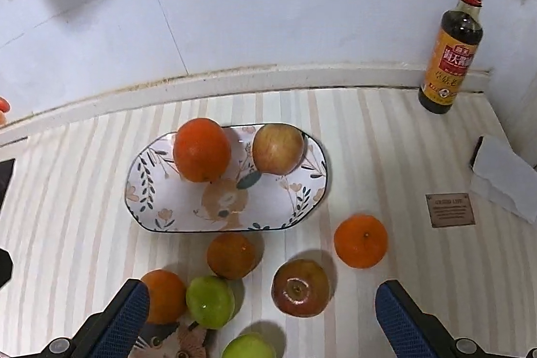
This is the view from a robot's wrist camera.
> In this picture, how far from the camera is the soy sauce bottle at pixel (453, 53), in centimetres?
32.0cm
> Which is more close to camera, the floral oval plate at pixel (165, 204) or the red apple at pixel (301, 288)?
the red apple
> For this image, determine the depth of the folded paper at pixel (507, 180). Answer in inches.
13.6in
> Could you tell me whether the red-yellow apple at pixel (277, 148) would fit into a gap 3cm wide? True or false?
false
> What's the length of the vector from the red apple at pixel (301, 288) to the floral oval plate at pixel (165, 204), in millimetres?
222mm
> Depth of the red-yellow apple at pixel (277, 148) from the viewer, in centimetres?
35.6cm
